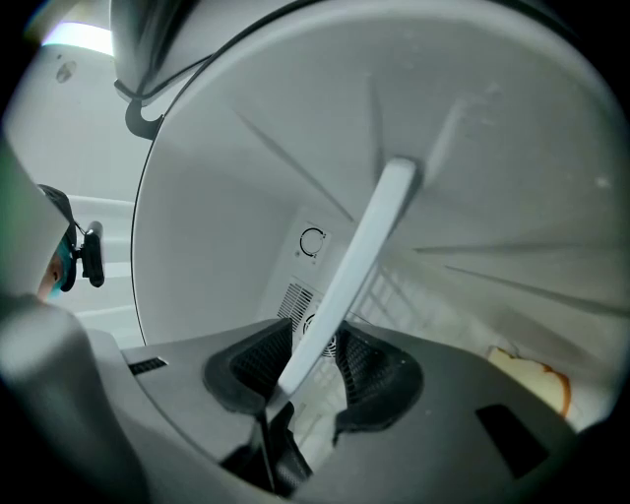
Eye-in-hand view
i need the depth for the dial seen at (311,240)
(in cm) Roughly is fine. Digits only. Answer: 23
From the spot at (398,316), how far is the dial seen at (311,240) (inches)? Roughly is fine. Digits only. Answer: 6
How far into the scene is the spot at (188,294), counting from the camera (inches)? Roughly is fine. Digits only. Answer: 5
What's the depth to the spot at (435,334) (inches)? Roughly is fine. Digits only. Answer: 6
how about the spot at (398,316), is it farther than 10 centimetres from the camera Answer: yes
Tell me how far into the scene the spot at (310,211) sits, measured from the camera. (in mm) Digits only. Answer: 227
